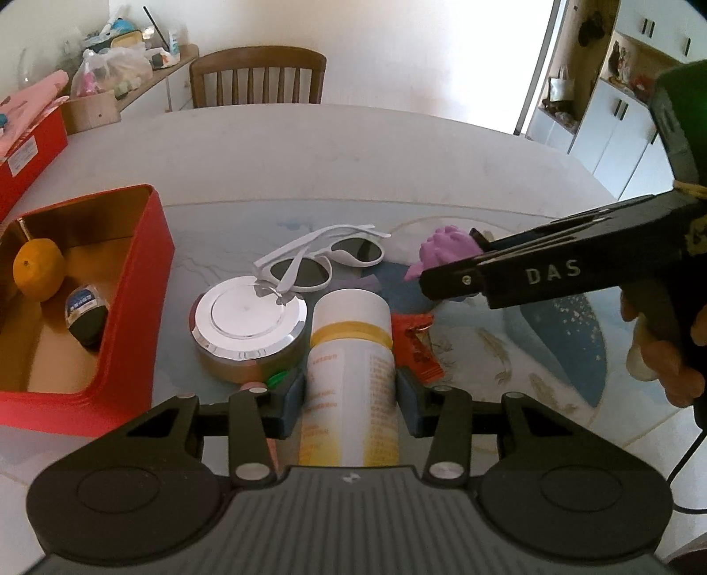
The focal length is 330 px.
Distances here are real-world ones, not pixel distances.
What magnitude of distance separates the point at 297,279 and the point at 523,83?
1.399 metres

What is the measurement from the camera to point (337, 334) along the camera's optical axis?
14.8cm

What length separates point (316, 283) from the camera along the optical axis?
0.730ft

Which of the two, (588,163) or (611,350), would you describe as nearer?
(611,350)

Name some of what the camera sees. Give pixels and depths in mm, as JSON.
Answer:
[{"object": "small dark packet", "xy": [86, 316], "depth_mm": 182}, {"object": "wooden chair", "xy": [258, 59], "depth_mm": 841}, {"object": "round silver tin", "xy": [249, 327], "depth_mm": 188}, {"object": "red wrapper", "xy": [415, 343], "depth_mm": 206}, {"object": "toy", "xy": [443, 248], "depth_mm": 187}]

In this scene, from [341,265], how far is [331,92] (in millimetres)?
1043

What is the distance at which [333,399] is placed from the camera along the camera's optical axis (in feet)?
0.407

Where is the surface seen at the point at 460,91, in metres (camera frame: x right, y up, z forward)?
(0.429, 0.788, 1.060)

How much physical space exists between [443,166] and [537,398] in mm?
315

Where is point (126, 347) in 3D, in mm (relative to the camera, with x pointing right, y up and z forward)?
(-127, -30, 155)

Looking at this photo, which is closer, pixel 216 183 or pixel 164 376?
pixel 164 376

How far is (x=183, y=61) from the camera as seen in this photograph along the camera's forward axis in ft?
2.366

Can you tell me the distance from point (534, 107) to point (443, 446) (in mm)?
3326

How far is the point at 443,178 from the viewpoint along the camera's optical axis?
1.256 ft

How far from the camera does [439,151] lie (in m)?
0.433

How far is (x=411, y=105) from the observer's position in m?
1.100

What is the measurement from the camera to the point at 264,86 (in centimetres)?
93.1

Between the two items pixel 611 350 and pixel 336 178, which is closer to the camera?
pixel 611 350
